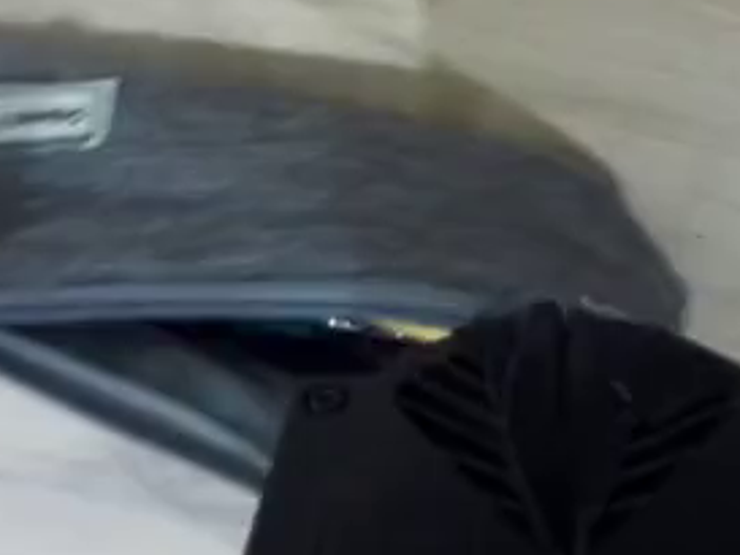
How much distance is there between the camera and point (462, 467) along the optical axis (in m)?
0.15

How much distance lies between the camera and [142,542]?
0.42 m

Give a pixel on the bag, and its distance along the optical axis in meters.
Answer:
(220, 190), 0.245 meters

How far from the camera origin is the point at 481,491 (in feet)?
0.48

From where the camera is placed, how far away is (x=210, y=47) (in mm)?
298

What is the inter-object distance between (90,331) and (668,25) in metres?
0.18

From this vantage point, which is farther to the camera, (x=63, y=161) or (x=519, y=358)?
(x=63, y=161)

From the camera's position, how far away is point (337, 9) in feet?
0.94

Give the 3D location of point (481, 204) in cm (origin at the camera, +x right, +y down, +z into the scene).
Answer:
(2.8, -1.9, 25.0)

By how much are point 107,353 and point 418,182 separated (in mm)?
86

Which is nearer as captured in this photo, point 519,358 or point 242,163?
point 519,358

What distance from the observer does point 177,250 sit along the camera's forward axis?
233mm

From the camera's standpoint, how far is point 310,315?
218mm

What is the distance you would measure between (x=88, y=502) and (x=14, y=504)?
0.090ft

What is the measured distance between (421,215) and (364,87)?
0.245 ft

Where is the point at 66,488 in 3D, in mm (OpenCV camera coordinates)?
(-112, 80, 406)

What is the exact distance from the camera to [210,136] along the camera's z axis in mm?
260

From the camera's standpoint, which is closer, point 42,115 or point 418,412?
point 418,412
